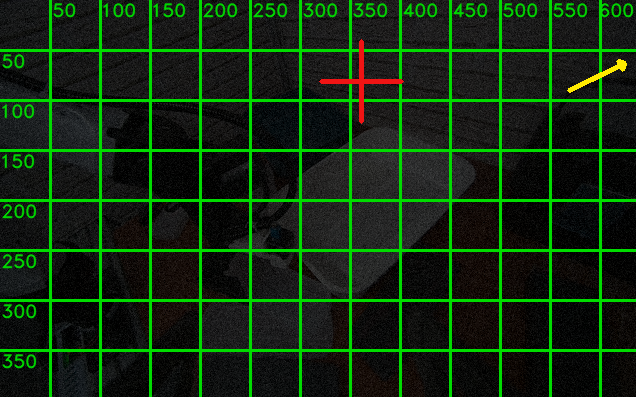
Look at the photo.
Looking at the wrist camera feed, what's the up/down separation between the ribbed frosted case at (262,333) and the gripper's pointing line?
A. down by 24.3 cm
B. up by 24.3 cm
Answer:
A
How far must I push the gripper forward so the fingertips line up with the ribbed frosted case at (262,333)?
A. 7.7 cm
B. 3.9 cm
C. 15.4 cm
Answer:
C
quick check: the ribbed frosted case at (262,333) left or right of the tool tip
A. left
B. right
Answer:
A
